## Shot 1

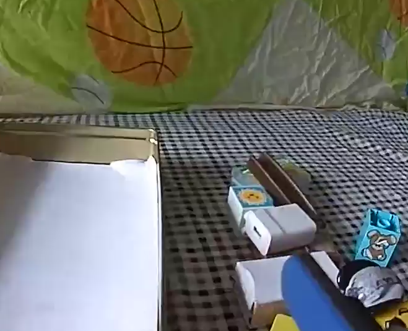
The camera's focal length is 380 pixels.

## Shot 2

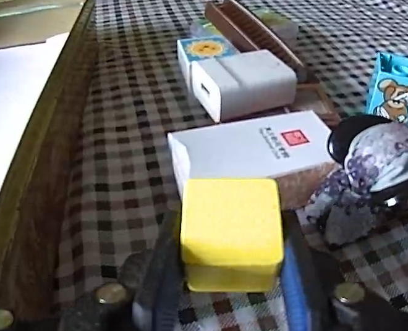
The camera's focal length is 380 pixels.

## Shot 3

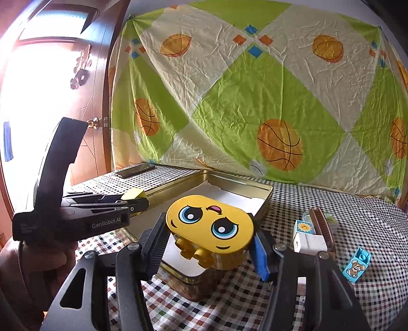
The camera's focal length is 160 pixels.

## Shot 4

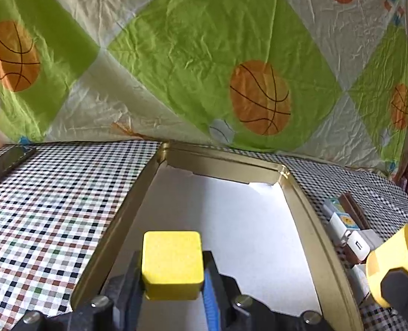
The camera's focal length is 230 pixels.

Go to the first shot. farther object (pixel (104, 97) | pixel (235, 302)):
pixel (104, 97)
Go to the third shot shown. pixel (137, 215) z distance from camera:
27.4cm
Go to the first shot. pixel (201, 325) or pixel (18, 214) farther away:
pixel (18, 214)
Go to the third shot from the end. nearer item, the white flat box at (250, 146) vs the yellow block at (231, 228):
the yellow block
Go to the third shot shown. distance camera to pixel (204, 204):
11.1cm
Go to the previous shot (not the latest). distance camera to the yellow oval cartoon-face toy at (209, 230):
9.3cm
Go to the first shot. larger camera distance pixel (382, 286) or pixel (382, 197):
pixel (382, 197)
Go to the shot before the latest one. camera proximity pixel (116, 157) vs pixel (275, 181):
pixel (275, 181)
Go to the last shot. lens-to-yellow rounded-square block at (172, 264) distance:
9.6cm
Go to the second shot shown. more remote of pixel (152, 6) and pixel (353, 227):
pixel (152, 6)
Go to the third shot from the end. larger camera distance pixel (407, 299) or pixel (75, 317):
pixel (407, 299)
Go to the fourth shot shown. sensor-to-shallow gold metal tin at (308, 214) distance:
23.8cm
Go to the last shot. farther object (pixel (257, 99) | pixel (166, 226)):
pixel (257, 99)
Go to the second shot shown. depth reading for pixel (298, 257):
9.3cm
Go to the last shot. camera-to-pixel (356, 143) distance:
55.2cm
